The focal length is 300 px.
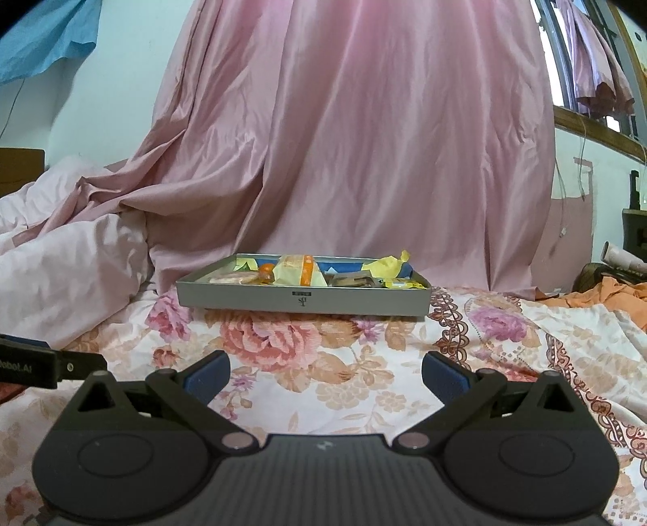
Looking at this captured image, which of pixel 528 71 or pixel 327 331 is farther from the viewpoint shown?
pixel 528 71

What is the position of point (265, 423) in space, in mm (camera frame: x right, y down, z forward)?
(-62, 145, 277)

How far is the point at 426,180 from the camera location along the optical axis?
63.6 centimetres

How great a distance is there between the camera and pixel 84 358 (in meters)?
0.146

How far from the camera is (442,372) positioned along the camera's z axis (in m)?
0.108

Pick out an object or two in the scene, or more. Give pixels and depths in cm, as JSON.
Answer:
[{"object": "flowery bedspread", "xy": [344, 384], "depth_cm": 34.2}, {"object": "shallow grey tray", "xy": [303, 302], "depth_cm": 37.9}, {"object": "big pink curtain", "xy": [364, 142], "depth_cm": 64.4}, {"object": "snacks", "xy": [301, 272], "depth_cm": 40.1}]

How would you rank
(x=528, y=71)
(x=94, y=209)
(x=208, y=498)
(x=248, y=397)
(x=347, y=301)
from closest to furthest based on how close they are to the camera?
(x=208, y=498) → (x=248, y=397) → (x=347, y=301) → (x=94, y=209) → (x=528, y=71)

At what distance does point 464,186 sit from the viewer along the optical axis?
2.193ft

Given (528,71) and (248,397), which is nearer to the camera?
(248,397)

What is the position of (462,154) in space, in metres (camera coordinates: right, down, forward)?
(0.336, -0.312, 0.639)

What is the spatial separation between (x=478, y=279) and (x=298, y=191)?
19.98 inches

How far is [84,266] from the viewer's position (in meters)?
0.341

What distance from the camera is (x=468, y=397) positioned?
7.0 centimetres

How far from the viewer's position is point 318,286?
1.225ft

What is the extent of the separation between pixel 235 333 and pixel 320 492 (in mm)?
395

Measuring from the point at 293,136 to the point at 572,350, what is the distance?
2.203 ft

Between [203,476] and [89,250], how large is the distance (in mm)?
473

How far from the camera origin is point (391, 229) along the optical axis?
0.661 m
